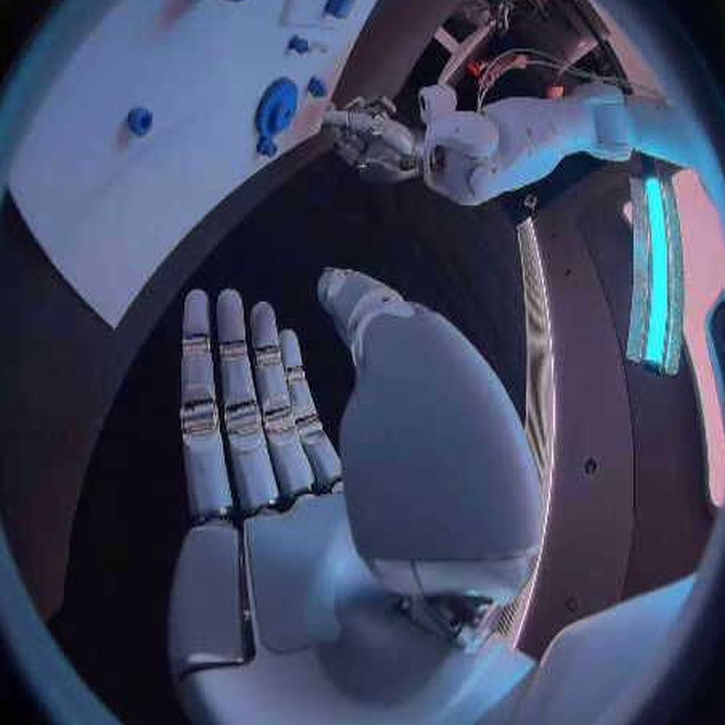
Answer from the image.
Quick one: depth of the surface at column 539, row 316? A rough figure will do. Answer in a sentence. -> From the lens, the surface at column 539, row 316 is about 1523 mm away.
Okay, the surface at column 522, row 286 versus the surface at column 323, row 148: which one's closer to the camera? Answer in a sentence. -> Of the surface at column 522, row 286 and the surface at column 323, row 148, the lower depth value goes to the surface at column 323, row 148.
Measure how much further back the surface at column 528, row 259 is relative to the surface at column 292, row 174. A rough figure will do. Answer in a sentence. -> The extra depth of the surface at column 528, row 259 over the surface at column 292, row 174 is 1504 mm.
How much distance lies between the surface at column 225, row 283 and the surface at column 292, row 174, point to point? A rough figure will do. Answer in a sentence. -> The actual distance between the surface at column 225, row 283 and the surface at column 292, row 174 is close to 235 mm.
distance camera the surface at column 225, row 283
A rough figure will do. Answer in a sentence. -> The surface at column 225, row 283 sits 274 mm from the camera.
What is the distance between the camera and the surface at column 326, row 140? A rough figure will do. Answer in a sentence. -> Seen from the camera, the surface at column 326, row 140 lies at a depth of 377 mm.
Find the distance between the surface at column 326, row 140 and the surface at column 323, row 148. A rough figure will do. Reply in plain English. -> Straight-line distance, the surface at column 326, row 140 to the surface at column 323, row 148: 20 mm.
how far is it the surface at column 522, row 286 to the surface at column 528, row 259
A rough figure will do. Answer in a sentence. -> The segment joining the surface at column 522, row 286 and the surface at column 528, row 259 has a length of 449 mm.
